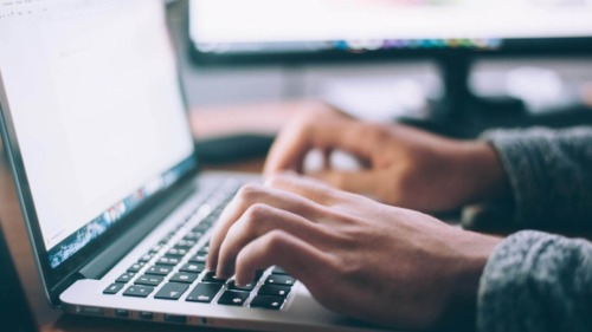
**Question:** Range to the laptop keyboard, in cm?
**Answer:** 61.1

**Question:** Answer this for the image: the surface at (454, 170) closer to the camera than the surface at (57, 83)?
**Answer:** no

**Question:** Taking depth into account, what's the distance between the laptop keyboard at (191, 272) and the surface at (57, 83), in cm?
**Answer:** 14.7

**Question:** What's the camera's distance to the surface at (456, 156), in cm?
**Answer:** 77.9

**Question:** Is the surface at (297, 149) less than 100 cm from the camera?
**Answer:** yes

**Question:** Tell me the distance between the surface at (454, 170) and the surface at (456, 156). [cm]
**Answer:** 1.5

